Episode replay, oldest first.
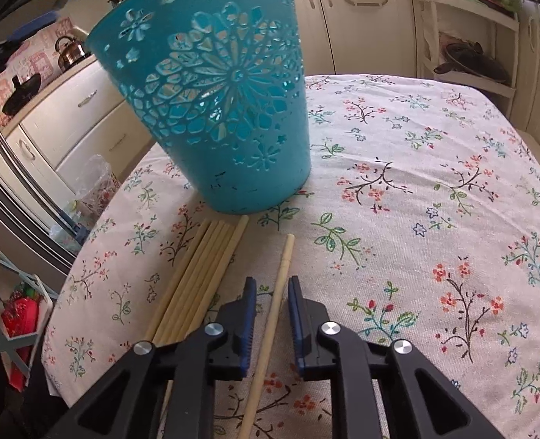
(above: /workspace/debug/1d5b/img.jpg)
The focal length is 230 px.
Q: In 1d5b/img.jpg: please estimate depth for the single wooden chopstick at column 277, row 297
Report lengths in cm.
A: 12.6 cm
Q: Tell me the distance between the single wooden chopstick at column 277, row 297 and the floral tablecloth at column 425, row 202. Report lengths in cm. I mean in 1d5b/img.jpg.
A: 11.9 cm
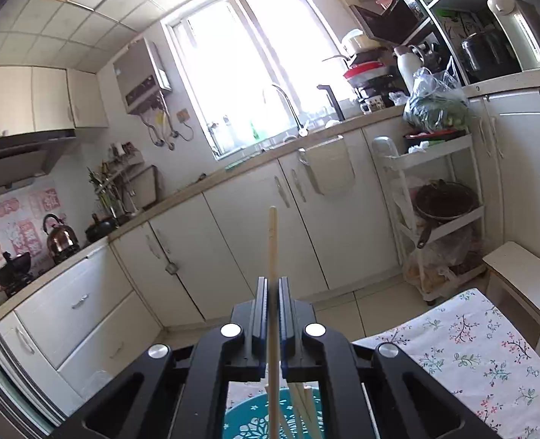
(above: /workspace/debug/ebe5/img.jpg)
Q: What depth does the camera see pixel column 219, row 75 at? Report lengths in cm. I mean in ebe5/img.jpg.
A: 140.1 cm
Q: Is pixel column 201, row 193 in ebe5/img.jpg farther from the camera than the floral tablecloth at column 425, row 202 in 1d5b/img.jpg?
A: Yes
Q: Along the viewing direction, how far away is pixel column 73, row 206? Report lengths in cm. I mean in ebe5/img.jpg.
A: 139.7 cm
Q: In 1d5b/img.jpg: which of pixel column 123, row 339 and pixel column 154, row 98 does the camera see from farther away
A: Pixel column 123, row 339
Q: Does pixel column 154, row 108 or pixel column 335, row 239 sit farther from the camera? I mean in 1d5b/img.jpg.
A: Pixel column 335, row 239
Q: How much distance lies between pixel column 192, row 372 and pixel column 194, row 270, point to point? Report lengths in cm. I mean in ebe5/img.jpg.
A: 117.5 cm
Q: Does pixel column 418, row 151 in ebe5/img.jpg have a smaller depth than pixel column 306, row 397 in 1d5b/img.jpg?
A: No
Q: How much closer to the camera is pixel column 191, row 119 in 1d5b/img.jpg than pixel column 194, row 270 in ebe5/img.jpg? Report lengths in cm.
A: 104.3 cm
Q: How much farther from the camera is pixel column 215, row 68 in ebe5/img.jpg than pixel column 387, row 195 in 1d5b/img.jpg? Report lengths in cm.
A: 124.0 cm
